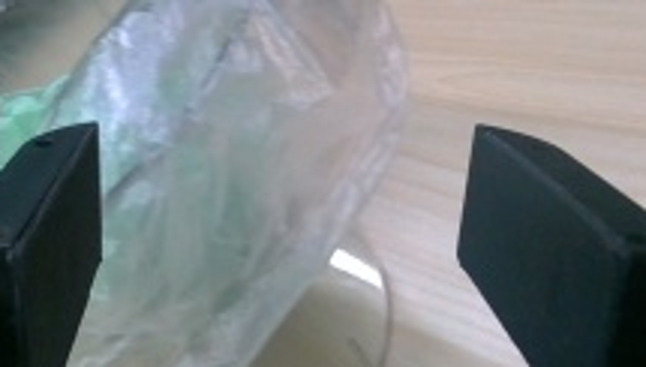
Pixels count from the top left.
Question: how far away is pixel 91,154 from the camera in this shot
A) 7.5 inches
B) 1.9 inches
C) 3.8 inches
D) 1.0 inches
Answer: C)

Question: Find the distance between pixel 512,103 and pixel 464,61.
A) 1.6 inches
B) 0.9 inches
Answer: A)

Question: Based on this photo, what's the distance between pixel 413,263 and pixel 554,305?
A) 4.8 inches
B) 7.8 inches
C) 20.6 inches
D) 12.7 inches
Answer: B)

